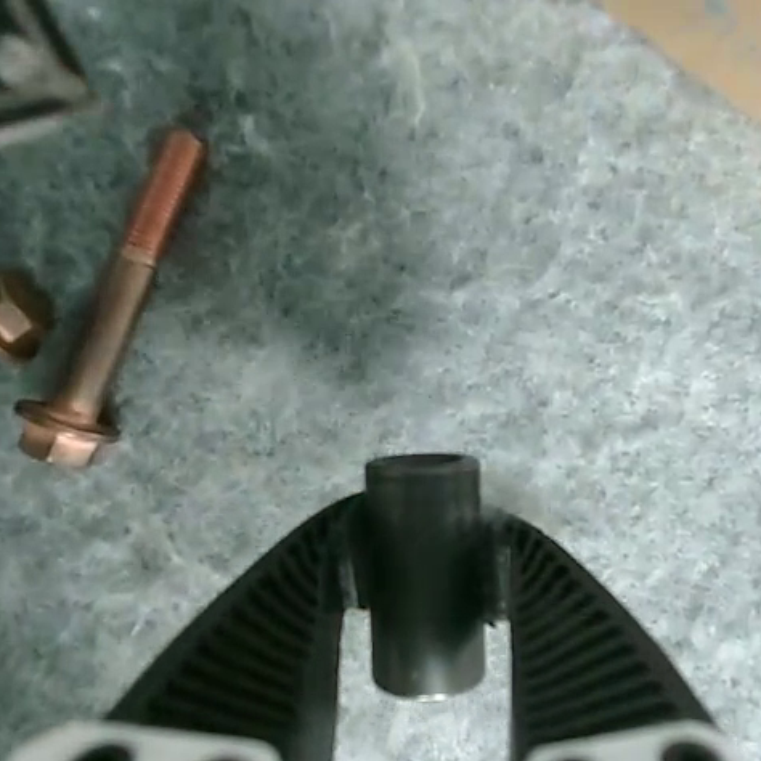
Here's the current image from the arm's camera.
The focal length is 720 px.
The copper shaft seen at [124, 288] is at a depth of 0.153 m.
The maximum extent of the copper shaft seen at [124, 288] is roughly 0.064 m.
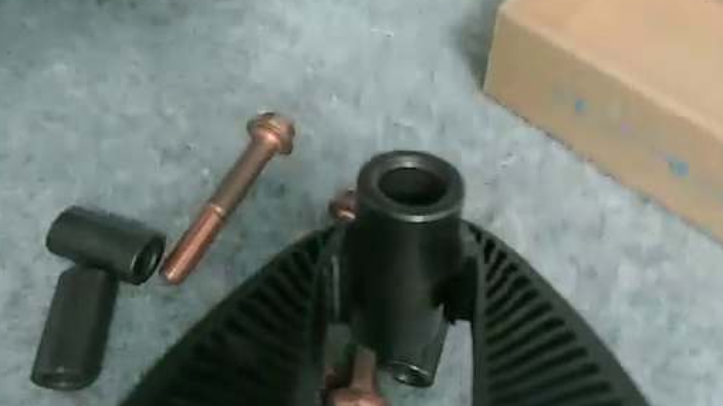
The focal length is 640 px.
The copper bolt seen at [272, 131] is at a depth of 0.260 m.
